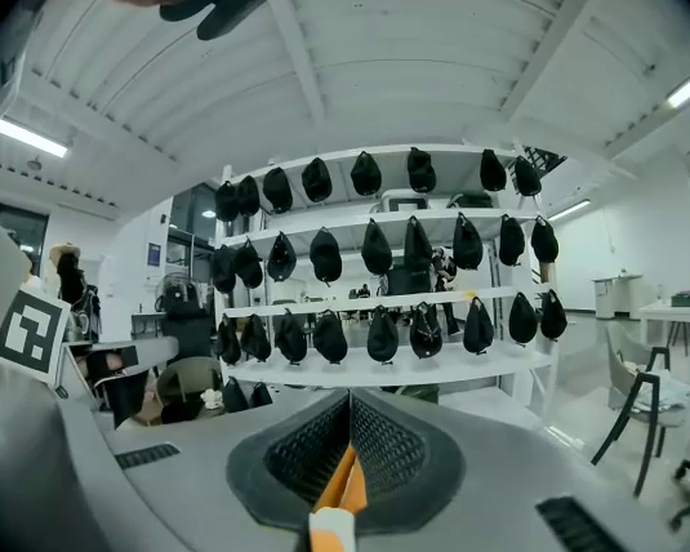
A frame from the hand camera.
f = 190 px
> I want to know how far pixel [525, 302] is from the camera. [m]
0.719 m
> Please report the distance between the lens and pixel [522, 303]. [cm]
72.3 cm
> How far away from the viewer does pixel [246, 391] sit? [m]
0.950 m
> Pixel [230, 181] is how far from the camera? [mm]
1100 mm
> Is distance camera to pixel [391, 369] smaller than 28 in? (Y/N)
N
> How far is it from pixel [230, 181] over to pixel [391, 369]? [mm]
1478 mm
